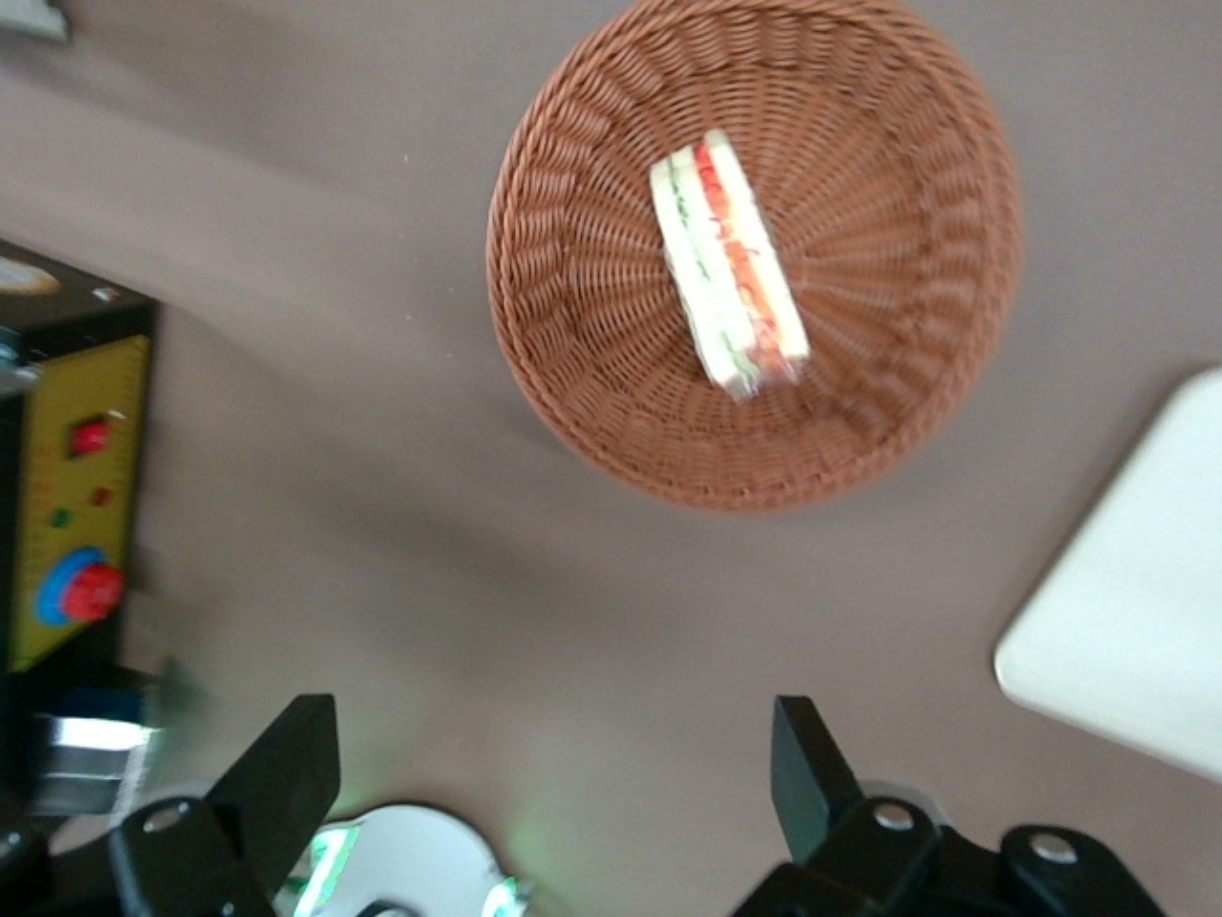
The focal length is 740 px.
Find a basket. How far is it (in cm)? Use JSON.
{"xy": [860, 123], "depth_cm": 42.3}
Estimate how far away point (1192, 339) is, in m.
0.455
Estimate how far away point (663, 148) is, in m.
0.434
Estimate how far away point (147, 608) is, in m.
0.608
